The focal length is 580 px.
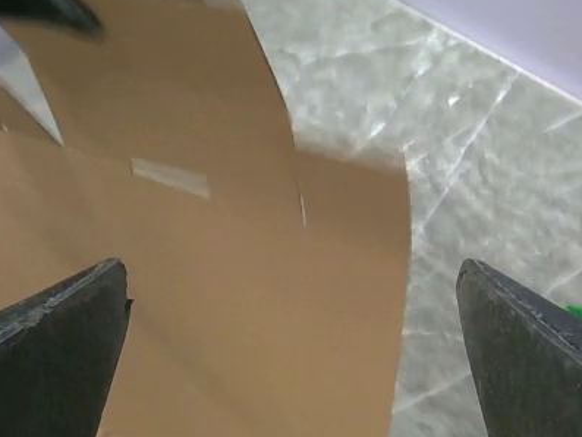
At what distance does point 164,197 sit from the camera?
334 millimetres

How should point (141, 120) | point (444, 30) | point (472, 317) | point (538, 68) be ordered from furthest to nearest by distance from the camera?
1. point (444, 30)
2. point (538, 68)
3. point (141, 120)
4. point (472, 317)

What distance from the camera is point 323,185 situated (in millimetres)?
281

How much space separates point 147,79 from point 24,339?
21.0 cm

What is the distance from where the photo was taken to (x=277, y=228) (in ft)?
1.007

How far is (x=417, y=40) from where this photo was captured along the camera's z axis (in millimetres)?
729

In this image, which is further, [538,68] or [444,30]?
[444,30]

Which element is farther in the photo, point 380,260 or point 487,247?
point 487,247

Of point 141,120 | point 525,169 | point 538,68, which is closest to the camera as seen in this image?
point 141,120

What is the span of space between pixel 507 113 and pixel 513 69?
70 millimetres

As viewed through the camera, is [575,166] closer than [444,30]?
Yes

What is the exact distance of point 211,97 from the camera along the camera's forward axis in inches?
10.91

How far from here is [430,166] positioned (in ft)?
2.076

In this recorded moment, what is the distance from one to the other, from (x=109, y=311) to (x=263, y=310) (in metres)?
0.198

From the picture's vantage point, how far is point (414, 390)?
518mm

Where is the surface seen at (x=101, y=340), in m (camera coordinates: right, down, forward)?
(-0.043, 0.028, 0.133)

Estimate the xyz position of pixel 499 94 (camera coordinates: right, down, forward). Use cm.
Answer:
(24.7, -14.7, 67.1)

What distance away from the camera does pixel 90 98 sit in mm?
315

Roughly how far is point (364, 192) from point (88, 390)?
0.172m

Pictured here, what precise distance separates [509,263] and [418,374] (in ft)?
0.480

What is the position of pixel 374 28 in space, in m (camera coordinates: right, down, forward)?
(0.110, -0.250, 0.747)

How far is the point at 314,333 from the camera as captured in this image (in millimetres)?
321

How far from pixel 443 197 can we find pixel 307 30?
1.011 ft
